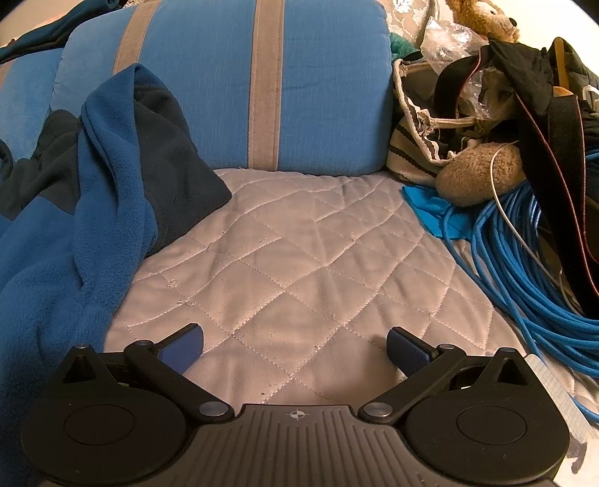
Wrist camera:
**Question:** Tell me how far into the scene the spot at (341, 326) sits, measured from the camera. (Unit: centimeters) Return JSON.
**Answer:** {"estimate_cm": 15.8}

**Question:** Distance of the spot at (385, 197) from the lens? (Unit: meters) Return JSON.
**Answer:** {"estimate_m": 0.325}

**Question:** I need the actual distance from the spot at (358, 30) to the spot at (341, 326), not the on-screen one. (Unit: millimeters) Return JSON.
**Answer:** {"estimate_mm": 403}

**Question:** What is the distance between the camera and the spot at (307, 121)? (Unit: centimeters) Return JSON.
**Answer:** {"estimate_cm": 33.9}

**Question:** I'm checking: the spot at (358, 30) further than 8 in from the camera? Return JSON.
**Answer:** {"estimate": true}

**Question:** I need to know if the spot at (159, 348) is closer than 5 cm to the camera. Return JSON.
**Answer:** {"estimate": false}

